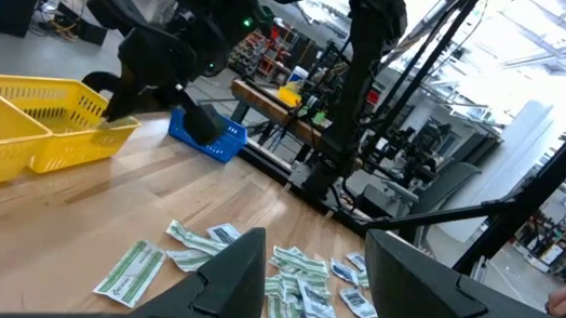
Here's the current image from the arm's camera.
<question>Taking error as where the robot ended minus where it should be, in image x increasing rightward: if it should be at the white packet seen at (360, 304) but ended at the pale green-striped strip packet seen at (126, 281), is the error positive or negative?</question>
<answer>negative</answer>
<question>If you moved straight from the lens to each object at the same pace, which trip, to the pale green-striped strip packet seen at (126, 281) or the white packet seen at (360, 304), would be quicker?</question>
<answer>the pale green-striped strip packet</answer>
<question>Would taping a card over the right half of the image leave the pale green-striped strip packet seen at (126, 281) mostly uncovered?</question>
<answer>yes</answer>
